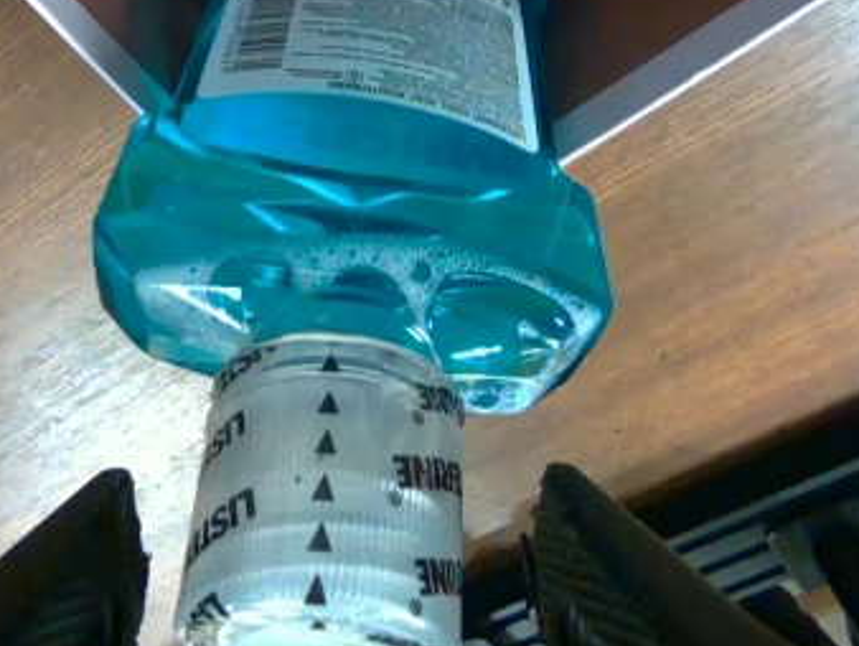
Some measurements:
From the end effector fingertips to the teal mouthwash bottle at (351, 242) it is 3.8 centimetres.
